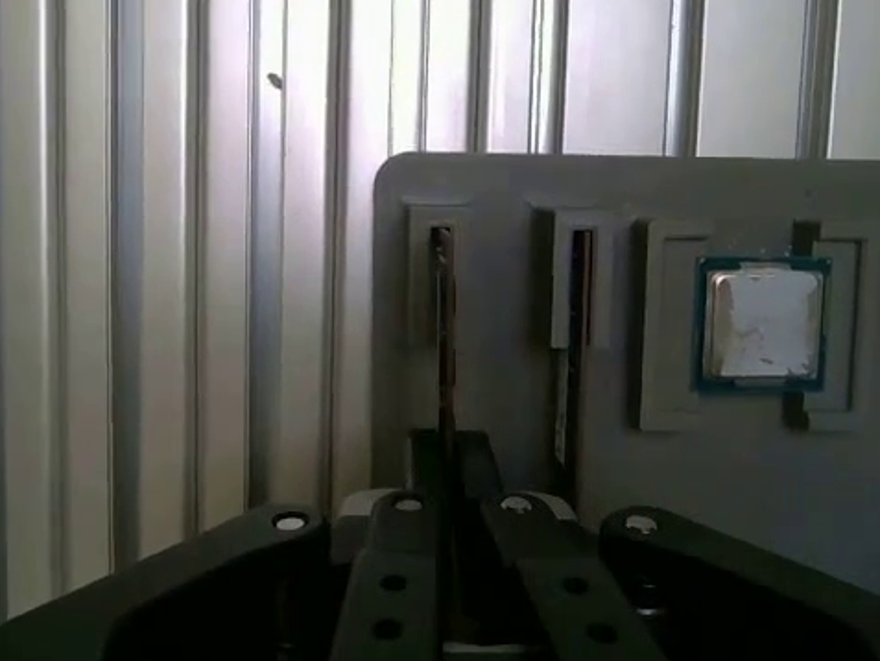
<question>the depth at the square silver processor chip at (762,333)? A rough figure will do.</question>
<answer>19cm</answer>
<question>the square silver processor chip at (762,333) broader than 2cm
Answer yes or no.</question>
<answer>Yes</answer>
